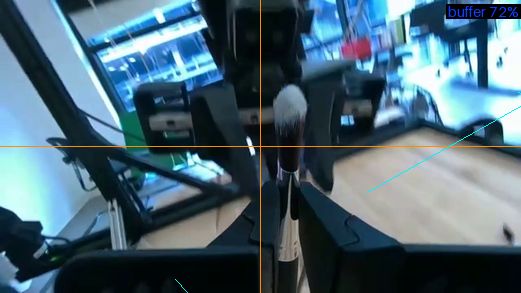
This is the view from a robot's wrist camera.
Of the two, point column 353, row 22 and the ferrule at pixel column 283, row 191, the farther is point column 353, row 22.
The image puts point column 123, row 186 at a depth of 0.57 m.
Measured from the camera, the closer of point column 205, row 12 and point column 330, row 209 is point column 330, row 209.
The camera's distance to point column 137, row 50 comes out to 3.05 m.
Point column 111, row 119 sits 3.01 m from the camera.
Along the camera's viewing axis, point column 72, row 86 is 2.77 m out.
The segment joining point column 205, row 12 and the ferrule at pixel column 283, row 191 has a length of 0.20 m.
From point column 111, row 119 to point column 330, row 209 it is 3.45 m.
